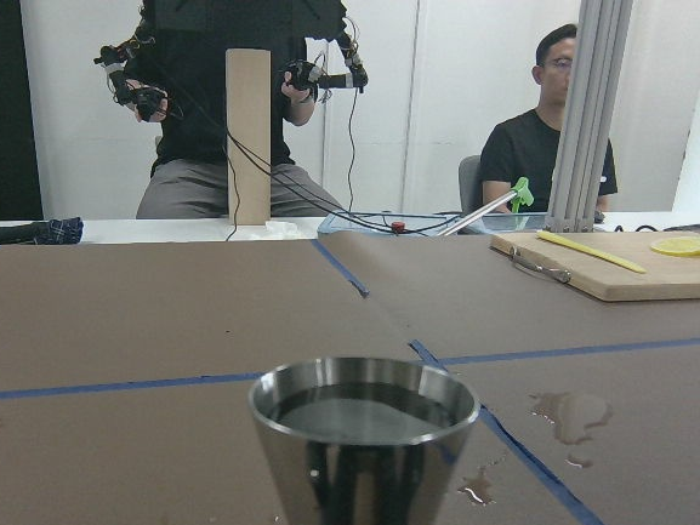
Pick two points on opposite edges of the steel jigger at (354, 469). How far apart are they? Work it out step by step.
Real size ≈ 5.3 cm
Edge pixels: (269, 469), (454, 469)
Apparent size = 454 − 269 = 185 px
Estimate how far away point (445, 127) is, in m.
2.777
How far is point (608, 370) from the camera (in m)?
0.417
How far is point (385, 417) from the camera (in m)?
0.185
